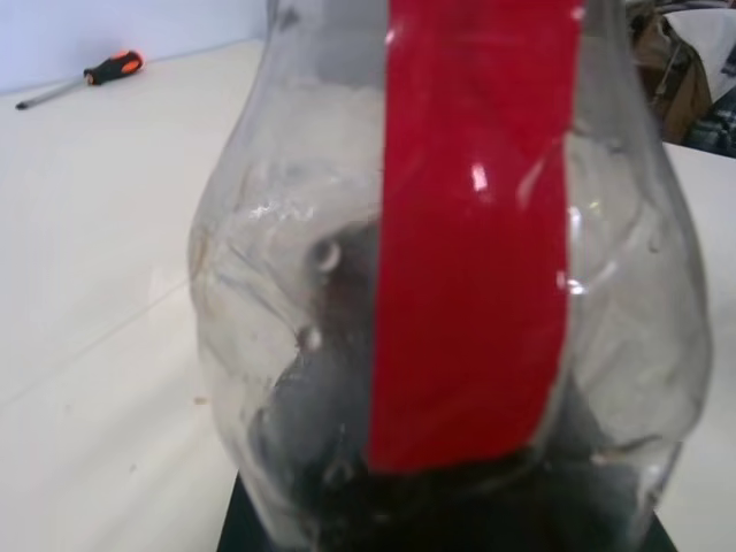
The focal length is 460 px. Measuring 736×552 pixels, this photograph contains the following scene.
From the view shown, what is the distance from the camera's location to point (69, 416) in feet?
0.691

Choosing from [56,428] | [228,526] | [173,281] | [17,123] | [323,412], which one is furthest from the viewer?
[17,123]

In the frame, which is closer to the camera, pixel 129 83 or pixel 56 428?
pixel 56 428

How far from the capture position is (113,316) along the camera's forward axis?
0.261 m

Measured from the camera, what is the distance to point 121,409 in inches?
8.49

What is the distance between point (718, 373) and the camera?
0.223 m

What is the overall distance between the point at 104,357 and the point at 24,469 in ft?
0.204

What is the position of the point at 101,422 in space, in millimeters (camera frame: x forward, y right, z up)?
(210, -124, -67)

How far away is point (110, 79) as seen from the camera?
0.589 m

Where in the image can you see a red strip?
(477, 230)

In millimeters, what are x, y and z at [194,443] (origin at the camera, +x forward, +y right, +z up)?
(206, -79, -75)

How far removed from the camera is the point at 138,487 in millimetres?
189

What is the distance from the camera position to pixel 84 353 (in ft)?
0.784

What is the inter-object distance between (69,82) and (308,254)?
573 millimetres

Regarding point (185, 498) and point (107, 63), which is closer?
point (185, 498)

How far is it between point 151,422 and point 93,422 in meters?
0.026

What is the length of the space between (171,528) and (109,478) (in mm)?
37

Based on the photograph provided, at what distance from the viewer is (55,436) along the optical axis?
203 mm
